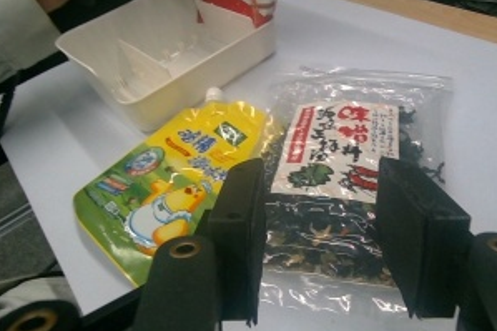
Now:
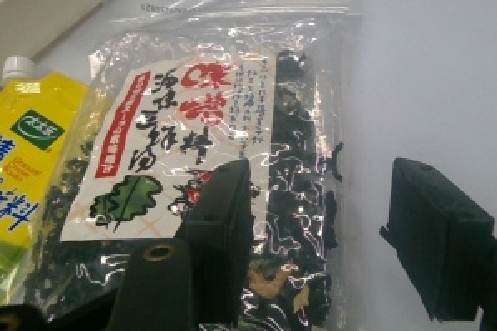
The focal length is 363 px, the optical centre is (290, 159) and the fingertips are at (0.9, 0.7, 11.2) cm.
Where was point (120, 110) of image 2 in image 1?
[298, 127]
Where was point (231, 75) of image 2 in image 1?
[370, 115]
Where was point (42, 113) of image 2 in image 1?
[233, 124]
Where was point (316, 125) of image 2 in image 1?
[426, 151]
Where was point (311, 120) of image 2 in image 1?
[422, 148]
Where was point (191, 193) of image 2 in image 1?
[353, 177]
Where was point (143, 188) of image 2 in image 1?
[321, 171]
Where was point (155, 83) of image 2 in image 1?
[319, 114]
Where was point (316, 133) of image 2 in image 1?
[426, 156]
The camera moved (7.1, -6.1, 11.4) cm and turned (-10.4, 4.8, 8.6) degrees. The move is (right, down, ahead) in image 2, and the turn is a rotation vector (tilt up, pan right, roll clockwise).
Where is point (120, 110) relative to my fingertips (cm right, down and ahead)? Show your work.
Match in image 1: (298, 127)
Lens distortion: small
With the camera's turn undone = (298, 127) rotated by (10.4, -4.8, -8.6) degrees = (257, 60)
Parallax in x = 257 − 120 = 137 px
Pixels from centre = 257 − 290 = -33 px
Depth = (focal length × move right − pixels from centre × move ahead) / parallax = (363 × 7.1 − (-33) × 11.4) / 137 = (2577.3 − (-376.2)) / 137 = 2953.5 / 137 = 21.6 cm
Right of the camera = (x − centre x) × depth / focal length = (120 − 290) × 21.6 / 363 = -10.1 cm
Down from the camera = (y − centre y) × depth / focal length = (110 − 159) × 21.6 / 363 = -2.9 cm
From the fingertips = (right, down, depth) − fingertips = (-10.1, -2.9, 21.6) − (0.9, 0.7, 11.2) = (-11.0, -3.6, 10.4) cm
Between the fingers? no
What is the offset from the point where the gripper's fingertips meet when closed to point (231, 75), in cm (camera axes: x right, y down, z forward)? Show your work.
Match in image 1: (370, 115)
Lens distortion: small
With the camera's turn undone = (370, 115) rotated by (10.4, -4.8, -8.6) degrees = (329, 37)
Parallax in x = 329 − 231 = 98 px
Pixels from centre = 329 − 290 = 39 px
Depth = (focal length × move right − pixels from centre × move ahead) / parallax = (363 × 7.1 − 39 × 11.4) / 98 = (2577.3 − 444.6) / 98 = 2132.7 / 98 = 21.8 cm
Right of the camera = (x − centre x) × depth / focal length = (231 − 290) × 21.8 / 363 = -3.5 cm
Down from the camera = (y − centre y) × depth / focal length = (75 − 159) × 21.8 / 363 = -5.0 cm
From the fingertips = (right, down, depth) − fingertips = (-3.5, -5.0, 21.8) − (0.9, 0.7, 11.2) = (-4.4, -5.7, 10.6) cm
Between the fingers? no
